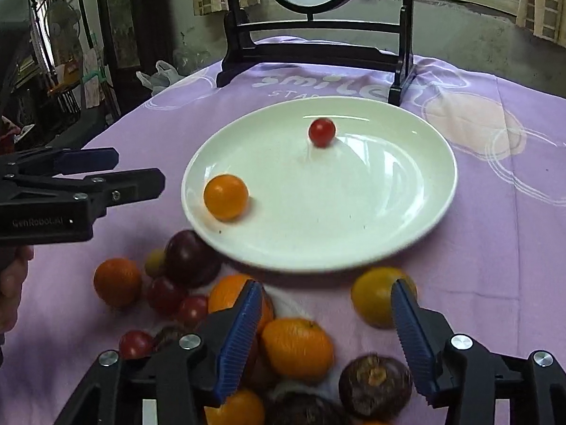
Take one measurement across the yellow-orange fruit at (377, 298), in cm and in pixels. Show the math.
Physical size ~ 3.9 cm
Edge pixels: (362, 319), (401, 269)
Size in the image = sqrt((401 - 362)**2 + (319 - 269)**2) = 63 px
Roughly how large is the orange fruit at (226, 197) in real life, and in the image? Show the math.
Physical size ~ 4.1 cm
Edge pixels: (212, 178), (241, 217)
Size in the image = sqrt((241 - 212)**2 + (217 - 178)**2) = 49 px
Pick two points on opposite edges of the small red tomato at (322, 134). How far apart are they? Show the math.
Physical size ~ 3.3 cm
Edge pixels: (322, 117), (322, 148)
Size in the image = 148 - 117 = 31 px
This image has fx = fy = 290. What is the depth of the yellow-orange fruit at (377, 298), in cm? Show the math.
Depth = focal length * physical size / size in the image = 290 * 3.9 / 63 = 18.0 cm
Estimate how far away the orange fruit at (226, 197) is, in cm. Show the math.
Depth = focal length * physical size / size in the image = 290 * 4.1 / 49 = 24.3 cm
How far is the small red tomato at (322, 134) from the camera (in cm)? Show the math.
Depth = focal length * physical size / size in the image = 290 * 3.3 / 31 = 30.9 cm
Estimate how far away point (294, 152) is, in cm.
31.4
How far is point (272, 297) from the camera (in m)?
0.200
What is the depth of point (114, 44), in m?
1.196
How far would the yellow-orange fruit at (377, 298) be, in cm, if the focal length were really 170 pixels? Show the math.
Depth = focal length * physical size / size in the image = 170 * 3.9 / 63 = 10.5 cm
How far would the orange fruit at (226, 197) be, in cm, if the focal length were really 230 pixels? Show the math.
Depth = focal length * physical size / size in the image = 230 * 4.1 / 49 = 19.2 cm
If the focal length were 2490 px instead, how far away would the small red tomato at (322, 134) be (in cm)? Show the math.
Depth = focal length * physical size / size in the image = 2490 * 3.3 / 31 = 265.1 cm
